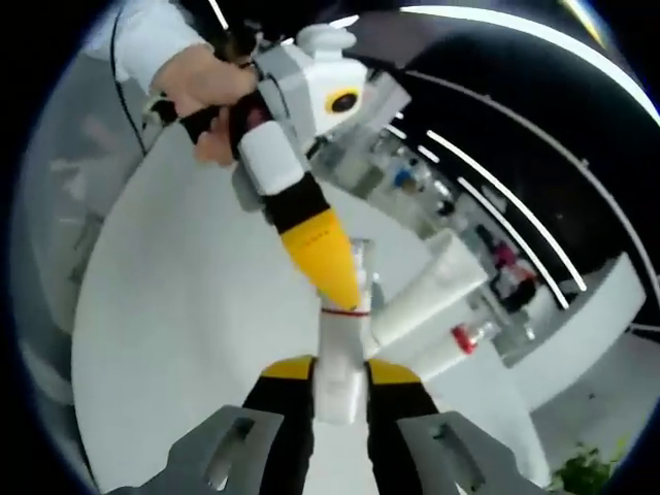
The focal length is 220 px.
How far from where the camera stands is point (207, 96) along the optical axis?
0.094 metres

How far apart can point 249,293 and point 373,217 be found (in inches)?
25.69

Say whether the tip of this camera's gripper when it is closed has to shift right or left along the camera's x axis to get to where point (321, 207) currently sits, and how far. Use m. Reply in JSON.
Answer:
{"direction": "left", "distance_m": 0.021}

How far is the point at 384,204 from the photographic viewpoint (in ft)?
9.705

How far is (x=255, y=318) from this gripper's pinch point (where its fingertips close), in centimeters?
13.4

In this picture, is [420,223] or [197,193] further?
[420,223]

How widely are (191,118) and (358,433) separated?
32.7 cm

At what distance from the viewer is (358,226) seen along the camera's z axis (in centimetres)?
61.8

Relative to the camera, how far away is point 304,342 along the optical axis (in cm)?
23.2

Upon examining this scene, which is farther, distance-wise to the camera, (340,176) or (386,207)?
(340,176)

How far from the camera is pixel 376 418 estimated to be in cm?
6.1

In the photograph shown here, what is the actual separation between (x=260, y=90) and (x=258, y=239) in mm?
237

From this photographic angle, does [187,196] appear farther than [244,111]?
Yes

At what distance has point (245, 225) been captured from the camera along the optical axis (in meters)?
0.305

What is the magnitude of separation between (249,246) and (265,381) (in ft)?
0.759

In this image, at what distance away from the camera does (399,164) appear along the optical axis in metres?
2.996

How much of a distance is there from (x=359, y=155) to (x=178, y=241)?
3.718m

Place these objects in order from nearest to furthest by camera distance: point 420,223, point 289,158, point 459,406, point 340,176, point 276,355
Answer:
point 289,158 → point 276,355 → point 459,406 → point 420,223 → point 340,176

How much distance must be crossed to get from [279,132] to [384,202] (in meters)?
3.028

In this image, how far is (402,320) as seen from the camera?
24.5 centimetres

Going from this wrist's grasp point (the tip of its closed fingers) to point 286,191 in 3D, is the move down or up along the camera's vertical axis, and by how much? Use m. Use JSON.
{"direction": "up", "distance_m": 0.085}

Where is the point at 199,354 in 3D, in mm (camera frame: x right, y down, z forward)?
(-123, 82, 145)

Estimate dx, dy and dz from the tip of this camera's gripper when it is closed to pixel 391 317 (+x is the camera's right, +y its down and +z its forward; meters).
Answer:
(0.047, 0.016, 0.127)

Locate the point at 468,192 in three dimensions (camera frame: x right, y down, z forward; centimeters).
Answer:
(259.2, -136.3, 384.5)

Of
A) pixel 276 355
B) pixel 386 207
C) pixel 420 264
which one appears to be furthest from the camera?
pixel 386 207

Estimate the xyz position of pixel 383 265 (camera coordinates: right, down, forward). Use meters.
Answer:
(0.099, 0.018, 0.537)

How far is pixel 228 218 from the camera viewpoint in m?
0.287
